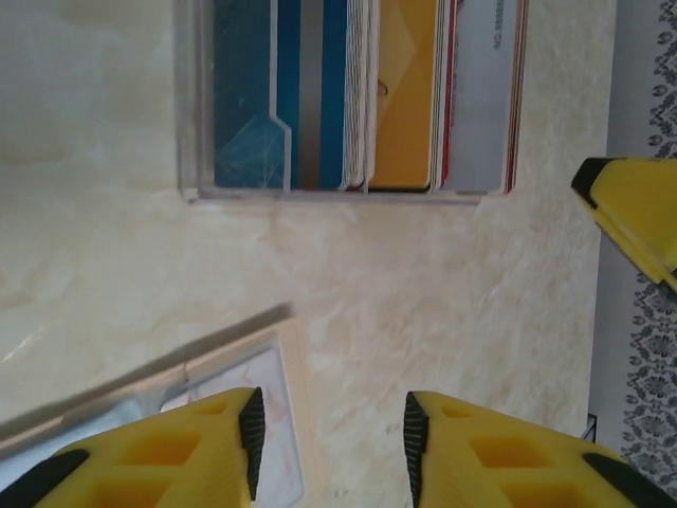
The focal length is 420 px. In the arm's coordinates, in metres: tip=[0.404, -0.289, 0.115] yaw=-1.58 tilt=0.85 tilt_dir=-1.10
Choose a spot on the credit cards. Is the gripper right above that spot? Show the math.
Credit cards: pixel (402, 95)
Spot straight below the gripper: (159, 326)
Error right in the image ≈ 0.069 m
Error up in the image ≈ 0.089 m
Image right, in the arm's axes = (cos(yaw), sin(yaw)) = (cos(-1.58), sin(-1.58)) = (-0.009, -1.000)
Image up, in the arm's axes = (-sin(yaw), cos(yaw)) = (1.000, -0.009)
Move = error right * image right + error up * image up = 0.069 * (-0.009, -1.000) + 0.089 * (1.000, -0.009) = (0.088, -0.070) m
New position = tip + move = (0.404, -0.289) + (0.088, -0.070) = (0.492, -0.359) m
Length of the move = sqrt(0.088^2 + (-0.070)^2) = 0.112 m
Lined up (within 0.02 m)? 0.112 >= 0.02, so no
